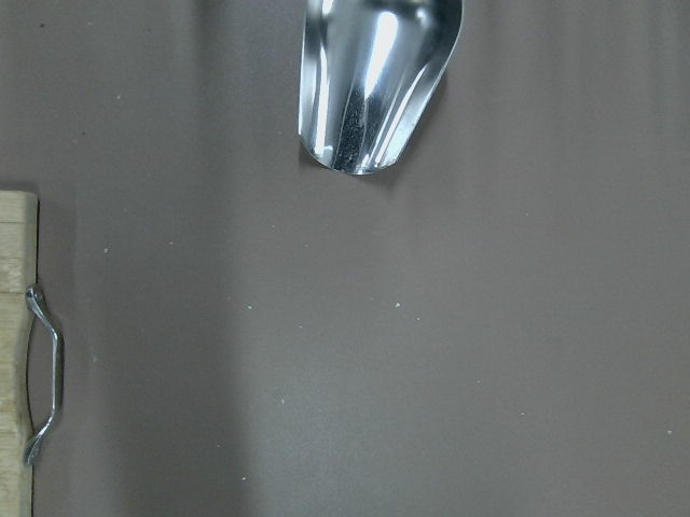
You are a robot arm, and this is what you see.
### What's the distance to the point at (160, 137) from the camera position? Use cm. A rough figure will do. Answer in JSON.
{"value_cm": 34}

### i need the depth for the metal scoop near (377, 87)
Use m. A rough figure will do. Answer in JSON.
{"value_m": 0.32}

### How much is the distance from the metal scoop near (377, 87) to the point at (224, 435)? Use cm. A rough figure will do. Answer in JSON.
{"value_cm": 26}

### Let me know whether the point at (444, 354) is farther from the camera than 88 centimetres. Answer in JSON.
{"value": false}

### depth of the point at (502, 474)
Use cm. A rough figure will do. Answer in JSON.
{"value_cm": 36}

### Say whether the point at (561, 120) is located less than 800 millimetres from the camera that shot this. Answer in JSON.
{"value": true}

